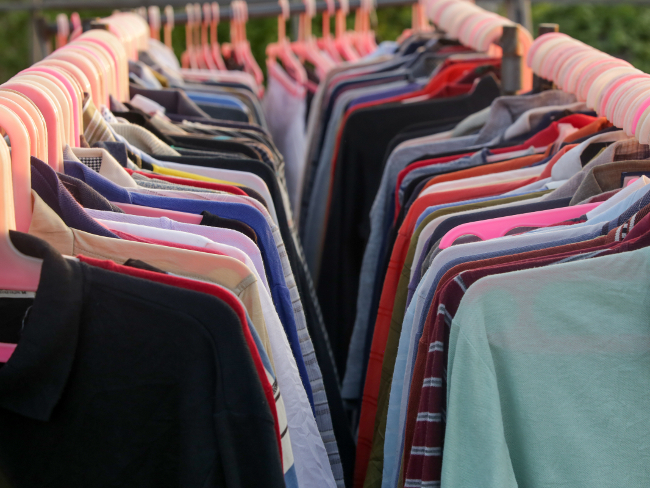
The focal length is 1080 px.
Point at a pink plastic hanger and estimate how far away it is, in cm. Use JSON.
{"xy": [514, 223], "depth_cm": 127.4}
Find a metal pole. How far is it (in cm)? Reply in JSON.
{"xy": [510, 61], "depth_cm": 180.3}
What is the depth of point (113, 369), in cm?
110.2
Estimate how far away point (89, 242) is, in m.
1.141
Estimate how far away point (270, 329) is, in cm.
118.1
